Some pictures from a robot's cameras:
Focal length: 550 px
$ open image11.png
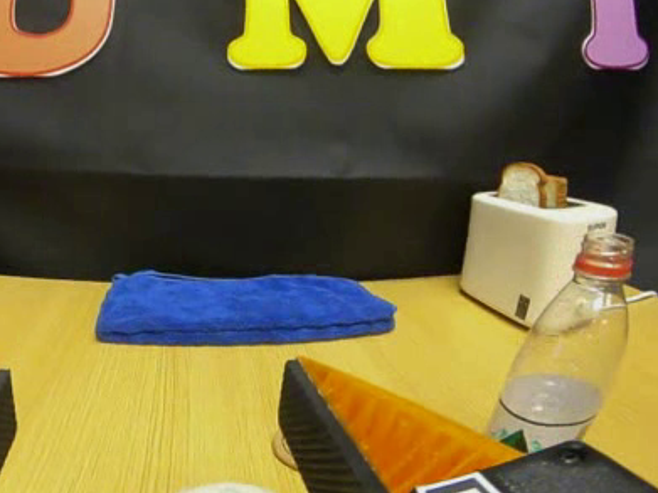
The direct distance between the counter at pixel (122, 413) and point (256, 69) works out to 0.524 metres.
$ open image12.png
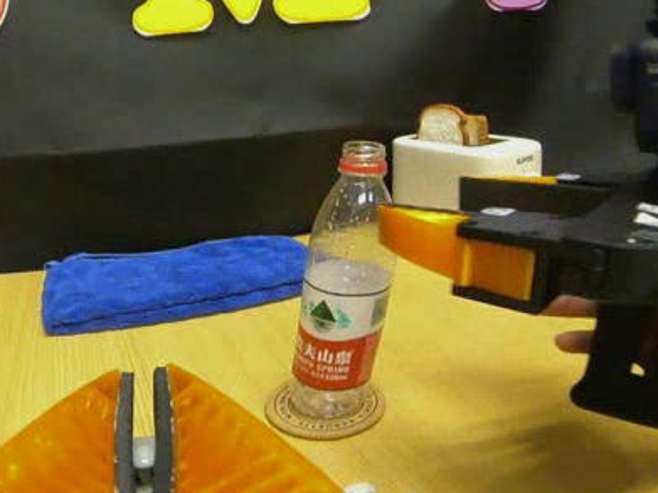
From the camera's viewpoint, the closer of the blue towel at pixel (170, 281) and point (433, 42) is the blue towel at pixel (170, 281).
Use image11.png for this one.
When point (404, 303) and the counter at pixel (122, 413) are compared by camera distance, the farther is point (404, 303).
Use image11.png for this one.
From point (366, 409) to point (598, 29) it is 0.832 metres.
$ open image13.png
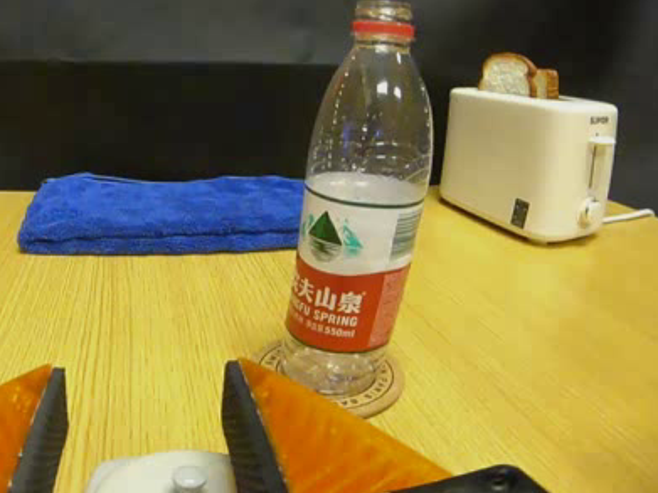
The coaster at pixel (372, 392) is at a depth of 0.299 metres.
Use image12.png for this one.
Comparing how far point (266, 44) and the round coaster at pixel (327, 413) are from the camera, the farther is point (266, 44).
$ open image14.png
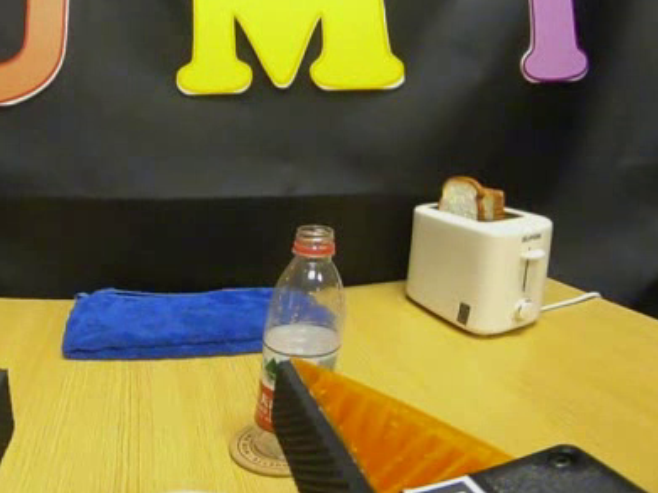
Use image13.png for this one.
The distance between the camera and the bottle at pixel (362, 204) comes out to 0.247 metres.
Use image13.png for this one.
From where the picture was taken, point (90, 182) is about 0.538 metres away.
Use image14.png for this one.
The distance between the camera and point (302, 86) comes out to 0.751 metres.
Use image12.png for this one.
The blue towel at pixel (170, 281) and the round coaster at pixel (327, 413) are 0.274 metres apart.
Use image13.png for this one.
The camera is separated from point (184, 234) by 0.471 metres.
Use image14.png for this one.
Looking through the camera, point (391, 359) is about 0.628 metres away.
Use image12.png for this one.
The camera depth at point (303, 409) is 0.402 metres.
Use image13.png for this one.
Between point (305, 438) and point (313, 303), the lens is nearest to point (305, 438).
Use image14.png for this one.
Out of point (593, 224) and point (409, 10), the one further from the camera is point (593, 224).
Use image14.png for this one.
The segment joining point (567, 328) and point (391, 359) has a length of 0.270 metres.
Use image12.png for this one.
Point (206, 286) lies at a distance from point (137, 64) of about 0.342 metres.
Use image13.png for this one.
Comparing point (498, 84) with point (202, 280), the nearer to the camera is point (202, 280).
